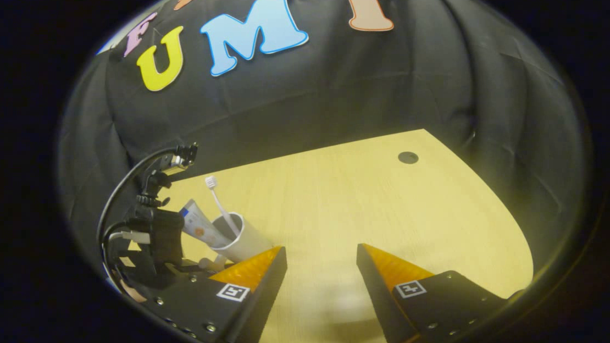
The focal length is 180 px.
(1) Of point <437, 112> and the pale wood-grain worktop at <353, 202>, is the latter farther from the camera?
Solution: No.
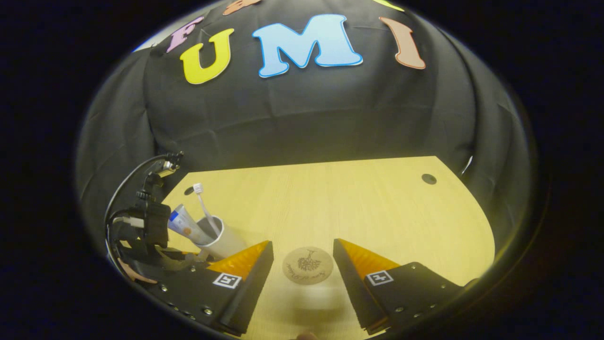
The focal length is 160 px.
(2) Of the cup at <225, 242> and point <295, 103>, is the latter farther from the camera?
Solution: Yes.
